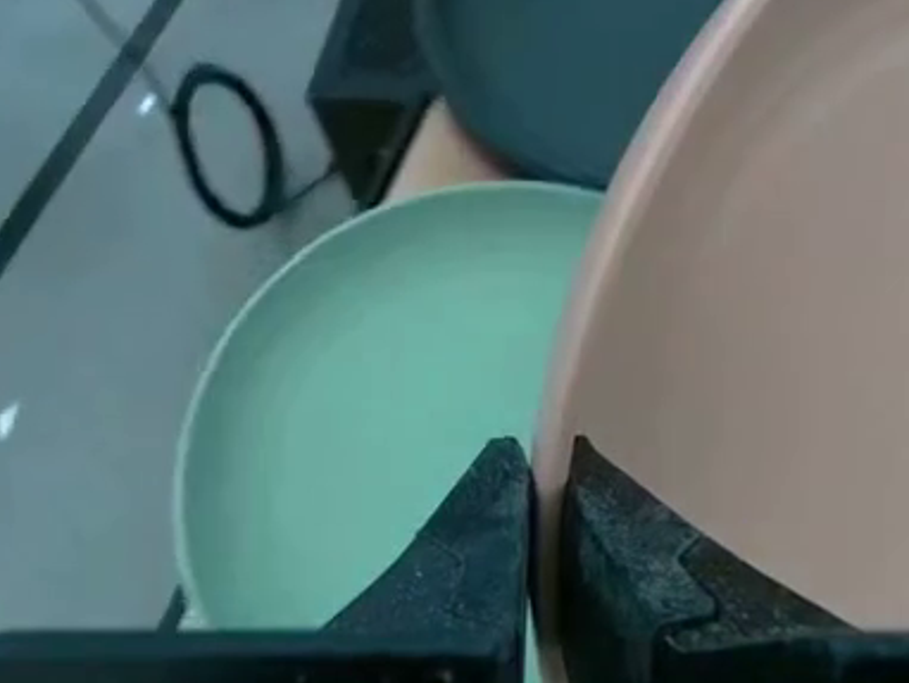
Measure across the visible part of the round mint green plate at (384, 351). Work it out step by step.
Actual span ≈ 17.1 cm
Opposite edges: (176, 556), (592, 193)
Apparent span = sqrt((592 - 176)^2 + (556 - 193)^2) = 552 px
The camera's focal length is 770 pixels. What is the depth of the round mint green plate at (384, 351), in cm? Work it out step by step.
Depth = focal length * actual span / apparent span = 770 * 17.1 / 552 = 23.9 cm
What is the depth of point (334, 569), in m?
0.234
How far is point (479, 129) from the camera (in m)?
0.278
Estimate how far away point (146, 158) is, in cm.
154.9
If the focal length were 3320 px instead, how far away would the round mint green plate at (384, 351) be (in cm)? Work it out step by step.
Depth = focal length * actual span / apparent span = 3320 * 17.1 / 552 = 102.8 cm
